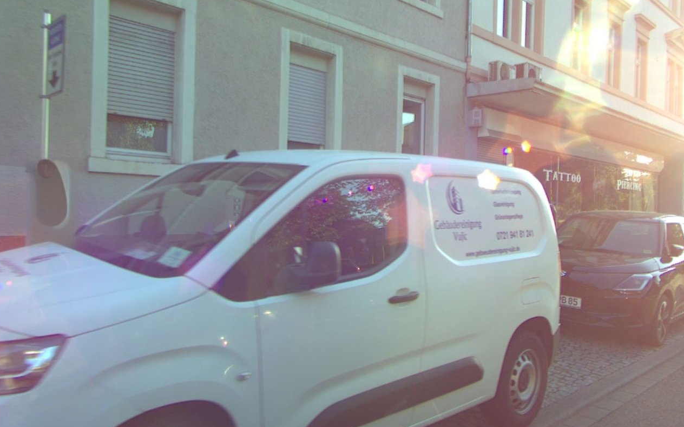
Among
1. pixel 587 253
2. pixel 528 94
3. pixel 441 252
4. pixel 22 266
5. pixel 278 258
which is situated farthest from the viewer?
pixel 528 94

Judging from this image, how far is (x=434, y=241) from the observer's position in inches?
124

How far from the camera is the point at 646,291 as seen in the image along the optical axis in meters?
6.37

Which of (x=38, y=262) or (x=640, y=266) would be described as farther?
(x=640, y=266)

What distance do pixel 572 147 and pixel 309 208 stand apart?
14.6 meters

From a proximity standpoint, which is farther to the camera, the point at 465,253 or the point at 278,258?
the point at 278,258

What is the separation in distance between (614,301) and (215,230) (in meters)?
5.25

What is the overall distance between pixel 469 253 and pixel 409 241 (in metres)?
0.56

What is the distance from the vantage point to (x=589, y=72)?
55.1 ft

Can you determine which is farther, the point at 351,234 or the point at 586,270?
the point at 586,270

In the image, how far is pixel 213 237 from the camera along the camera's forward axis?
2357mm

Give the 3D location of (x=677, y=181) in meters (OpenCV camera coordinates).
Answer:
(13.97, -1.32, 24.79)

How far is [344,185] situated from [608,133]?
1712cm

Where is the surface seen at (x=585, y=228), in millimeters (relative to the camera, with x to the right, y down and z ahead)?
(3253, 190, 7808)

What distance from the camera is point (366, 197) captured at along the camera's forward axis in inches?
125

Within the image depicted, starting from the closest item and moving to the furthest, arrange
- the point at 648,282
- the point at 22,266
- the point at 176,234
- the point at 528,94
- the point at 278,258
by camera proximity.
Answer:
the point at 22,266
the point at 176,234
the point at 278,258
the point at 648,282
the point at 528,94

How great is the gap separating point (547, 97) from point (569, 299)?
6.73 meters

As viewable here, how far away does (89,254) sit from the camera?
93.8 inches

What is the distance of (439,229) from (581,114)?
500 inches

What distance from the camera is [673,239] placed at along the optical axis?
25.5ft

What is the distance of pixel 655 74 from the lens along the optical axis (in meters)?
21.2

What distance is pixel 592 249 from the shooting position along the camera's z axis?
23.4 feet

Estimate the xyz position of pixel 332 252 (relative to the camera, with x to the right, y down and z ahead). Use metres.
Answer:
(-0.07, 0.23, 3.28)
